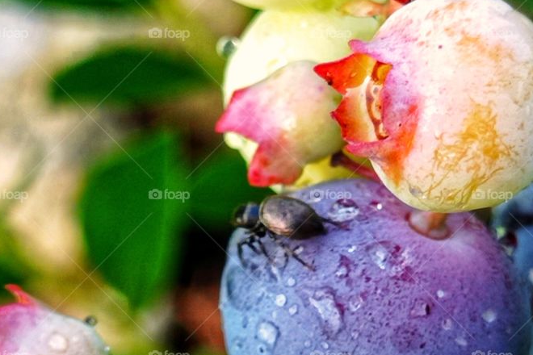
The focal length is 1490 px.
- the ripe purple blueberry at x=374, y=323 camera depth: 6.6 cm
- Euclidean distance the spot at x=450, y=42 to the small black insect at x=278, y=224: 1.4 cm
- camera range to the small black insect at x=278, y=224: 6.7 cm
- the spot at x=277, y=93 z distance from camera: 6.7 cm
